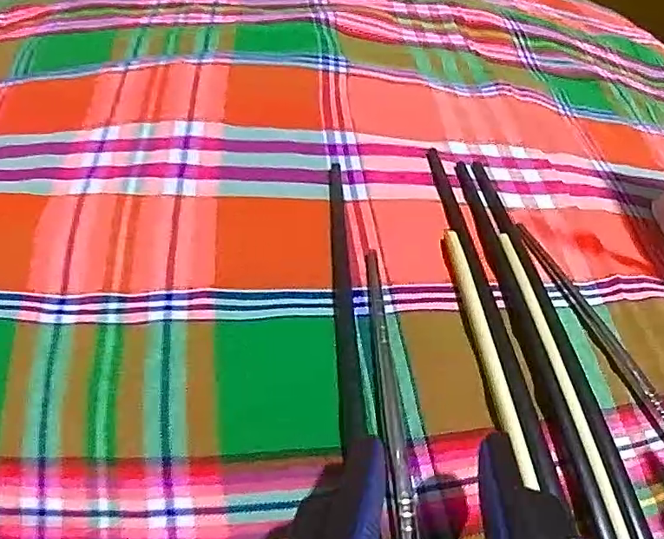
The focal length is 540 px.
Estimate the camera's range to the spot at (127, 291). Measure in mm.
The camera is 157 mm from the spot at (127, 291).

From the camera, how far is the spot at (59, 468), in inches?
About 4.7 in from the camera.

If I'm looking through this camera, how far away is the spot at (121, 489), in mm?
Close to 120 mm.

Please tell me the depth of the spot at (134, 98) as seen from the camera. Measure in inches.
8.6 in.

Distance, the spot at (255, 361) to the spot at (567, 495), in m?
Just about 0.097 m.

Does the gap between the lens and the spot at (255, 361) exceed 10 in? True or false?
False.

